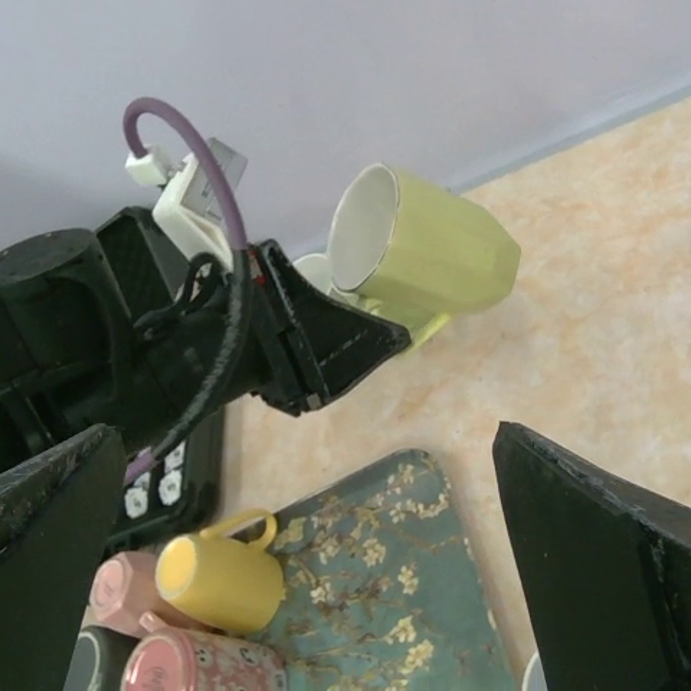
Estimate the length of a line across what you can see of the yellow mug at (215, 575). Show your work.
Physical size ≈ 11.8 cm
Opposite edges: (157, 583), (280, 567)
Size in the image = √((280 − 157)² + (583 − 567)²) = 124 px
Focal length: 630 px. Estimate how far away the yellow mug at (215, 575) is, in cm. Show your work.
Depth = focal length × physical size ÷ size in the image = 630 × 11.8 ÷ 124 = 60.0 cm
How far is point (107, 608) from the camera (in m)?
0.574
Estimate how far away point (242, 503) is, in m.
0.699
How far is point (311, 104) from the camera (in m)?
0.666
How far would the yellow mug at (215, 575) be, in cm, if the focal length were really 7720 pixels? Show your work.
Depth = focal length × physical size ÷ size in the image = 7720 × 11.8 ÷ 124 = 734.6 cm
